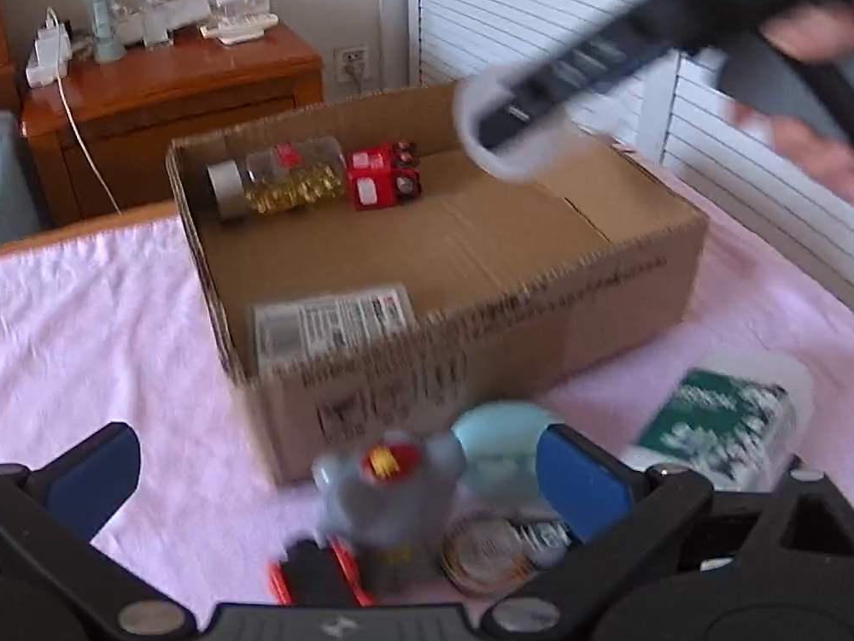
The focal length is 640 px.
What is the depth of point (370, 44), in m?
1.377
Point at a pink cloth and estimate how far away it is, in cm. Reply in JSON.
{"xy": [87, 332], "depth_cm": 37.2}
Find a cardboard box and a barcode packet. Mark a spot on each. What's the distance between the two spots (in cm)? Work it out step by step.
Cardboard box: pixel (505, 304), depth ~ 25.7 cm
Barcode packet: pixel (305, 327), depth ~ 32.4 cm
Gap in the image plane ~ 8.7 cm
Depth gap = 32.4 - 25.7 = 6.7 cm
Straight-line distance = sqrt(gap in the image plane**2 + depth gap**2) = sqrt(8.7**2 + 6.7**2) = 11.0 cm
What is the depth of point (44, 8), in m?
1.047
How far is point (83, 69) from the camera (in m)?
0.983
